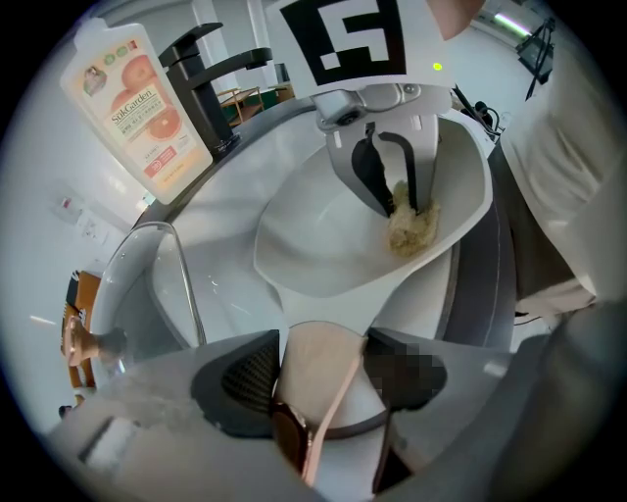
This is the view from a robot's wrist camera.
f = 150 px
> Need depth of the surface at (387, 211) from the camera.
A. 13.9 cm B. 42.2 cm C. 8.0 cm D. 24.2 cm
A
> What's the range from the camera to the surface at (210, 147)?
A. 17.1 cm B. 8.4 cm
A
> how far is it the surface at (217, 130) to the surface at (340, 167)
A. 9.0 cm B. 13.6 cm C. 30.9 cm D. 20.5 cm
D
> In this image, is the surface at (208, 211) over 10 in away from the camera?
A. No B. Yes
A
